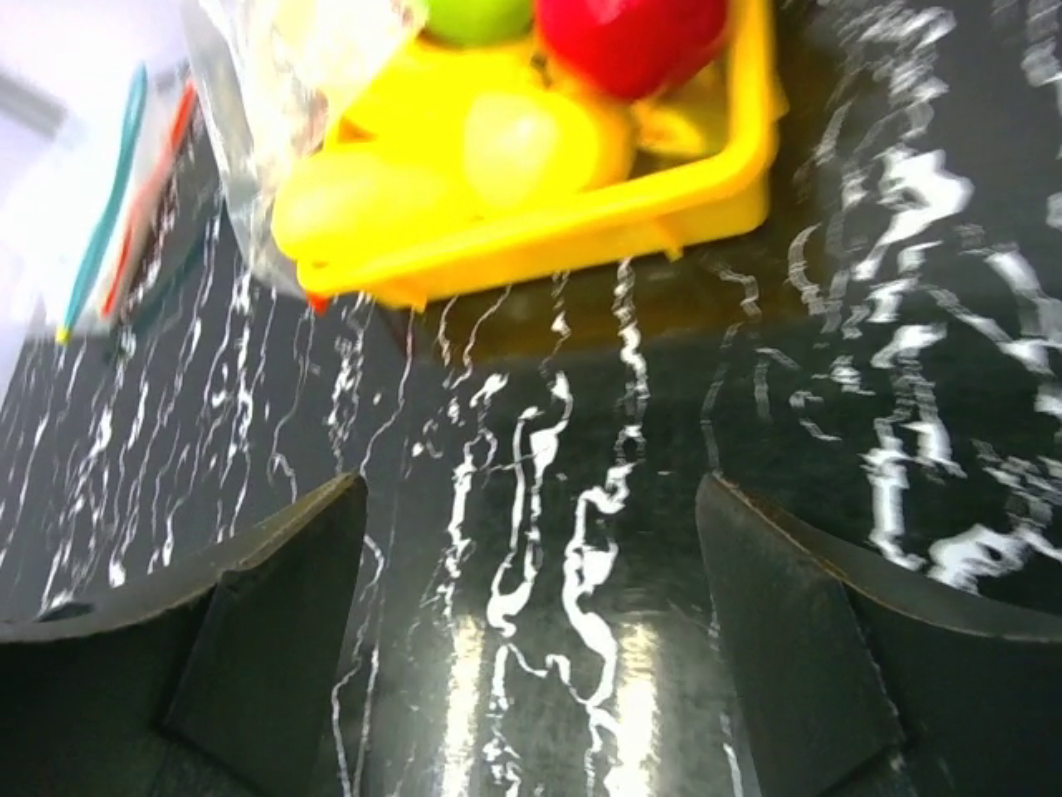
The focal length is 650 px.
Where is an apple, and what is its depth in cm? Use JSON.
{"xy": [633, 48], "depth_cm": 22.6}
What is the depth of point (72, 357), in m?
0.624
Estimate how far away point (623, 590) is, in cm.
26.8
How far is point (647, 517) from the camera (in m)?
0.272
